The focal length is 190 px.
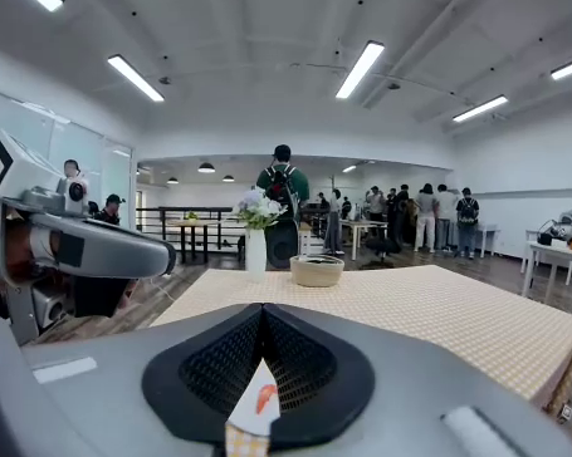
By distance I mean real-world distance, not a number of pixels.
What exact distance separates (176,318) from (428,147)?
18.765ft

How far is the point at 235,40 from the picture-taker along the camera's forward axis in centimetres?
208.1

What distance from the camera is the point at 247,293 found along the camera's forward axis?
640mm

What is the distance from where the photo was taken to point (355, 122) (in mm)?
3770

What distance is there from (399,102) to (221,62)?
389.1cm

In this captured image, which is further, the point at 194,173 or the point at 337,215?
the point at 194,173

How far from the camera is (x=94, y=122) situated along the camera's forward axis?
2059mm

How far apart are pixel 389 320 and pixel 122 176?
4.72m

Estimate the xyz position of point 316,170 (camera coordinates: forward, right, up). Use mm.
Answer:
(4859, 818, 1530)

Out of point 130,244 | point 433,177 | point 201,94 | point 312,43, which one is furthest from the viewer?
point 433,177

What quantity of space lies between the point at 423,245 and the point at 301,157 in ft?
12.59

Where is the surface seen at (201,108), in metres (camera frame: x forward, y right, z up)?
(3.416, -1.821, 2.629)

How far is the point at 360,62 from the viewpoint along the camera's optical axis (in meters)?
1.73

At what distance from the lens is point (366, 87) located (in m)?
3.16

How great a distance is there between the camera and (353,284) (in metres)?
0.75

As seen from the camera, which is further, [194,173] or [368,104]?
[194,173]

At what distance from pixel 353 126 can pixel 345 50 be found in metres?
1.68

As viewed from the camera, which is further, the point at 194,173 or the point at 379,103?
the point at 194,173

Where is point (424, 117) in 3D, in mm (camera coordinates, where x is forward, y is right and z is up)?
(3753, 3524, 2634)

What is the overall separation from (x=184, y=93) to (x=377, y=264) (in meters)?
5.39

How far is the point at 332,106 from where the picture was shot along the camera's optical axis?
3681mm

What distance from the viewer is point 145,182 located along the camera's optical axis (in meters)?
4.72

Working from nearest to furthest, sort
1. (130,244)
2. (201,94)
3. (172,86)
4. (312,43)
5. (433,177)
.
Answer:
(130,244) < (312,43) < (172,86) < (201,94) < (433,177)
